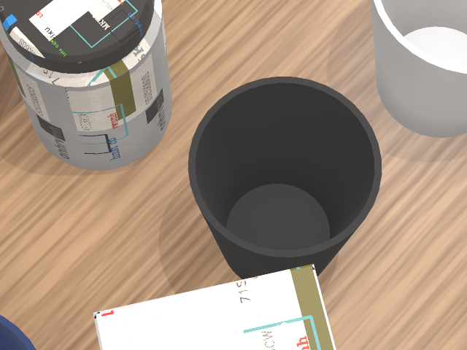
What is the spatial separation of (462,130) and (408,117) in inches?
1.16

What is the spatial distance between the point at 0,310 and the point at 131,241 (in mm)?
70

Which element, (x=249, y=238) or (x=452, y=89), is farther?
(x=249, y=238)

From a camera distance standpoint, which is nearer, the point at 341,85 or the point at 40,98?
the point at 40,98

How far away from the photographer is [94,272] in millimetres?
610

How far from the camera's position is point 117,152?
604mm

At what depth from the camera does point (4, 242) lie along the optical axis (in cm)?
61.5

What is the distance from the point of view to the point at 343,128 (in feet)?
1.81

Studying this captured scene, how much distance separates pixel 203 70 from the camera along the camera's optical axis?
2.122 feet

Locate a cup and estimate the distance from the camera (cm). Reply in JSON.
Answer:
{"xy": [283, 173], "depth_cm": 61.2}

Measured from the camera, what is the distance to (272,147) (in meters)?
0.59

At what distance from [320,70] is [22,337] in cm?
20.3

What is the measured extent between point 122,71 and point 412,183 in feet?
0.56

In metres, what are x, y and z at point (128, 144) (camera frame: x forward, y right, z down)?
(0.601, -0.049, -0.014)

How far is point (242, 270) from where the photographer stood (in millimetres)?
578

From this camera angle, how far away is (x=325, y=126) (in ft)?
1.84

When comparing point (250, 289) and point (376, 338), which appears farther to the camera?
point (376, 338)

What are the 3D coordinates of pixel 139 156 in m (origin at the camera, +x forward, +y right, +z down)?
(0.621, -0.046, -0.009)
